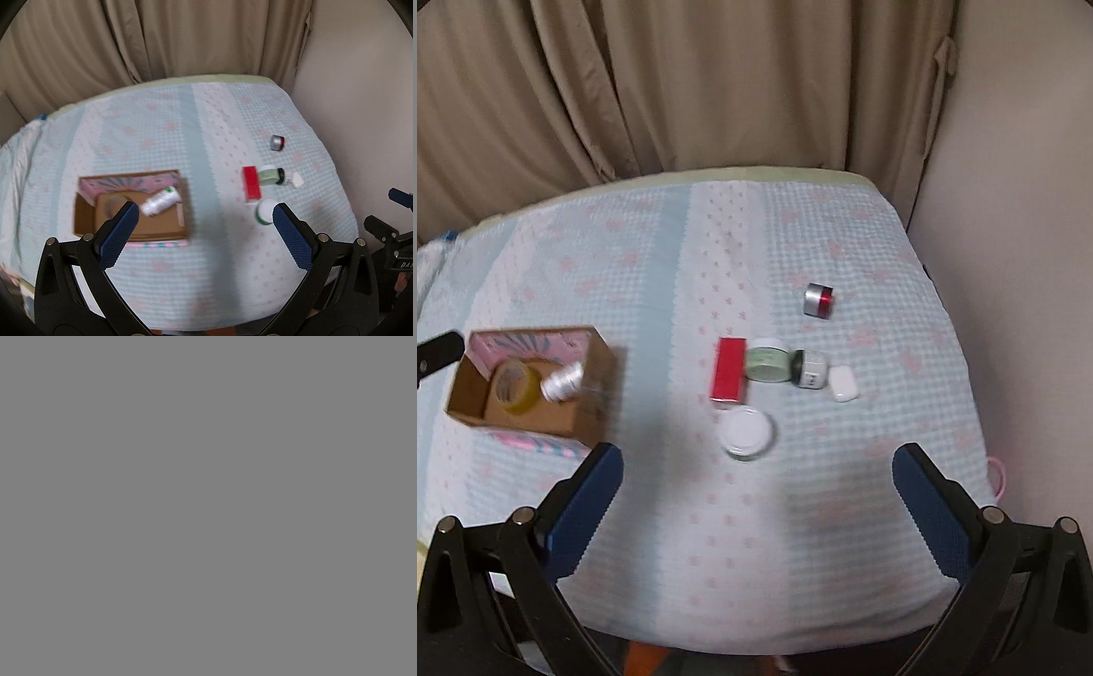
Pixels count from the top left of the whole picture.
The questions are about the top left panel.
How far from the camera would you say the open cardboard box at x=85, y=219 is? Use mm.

330 mm

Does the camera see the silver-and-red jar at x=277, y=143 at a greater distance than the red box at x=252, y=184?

Yes

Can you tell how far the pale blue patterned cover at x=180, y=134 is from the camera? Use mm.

552 mm

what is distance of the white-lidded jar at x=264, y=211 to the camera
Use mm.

369 mm

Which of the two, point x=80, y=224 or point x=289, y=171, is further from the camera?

Point x=289, y=171

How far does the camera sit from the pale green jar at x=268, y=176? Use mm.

418 mm

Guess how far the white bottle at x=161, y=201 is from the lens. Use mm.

386 mm

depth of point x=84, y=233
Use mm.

306 mm

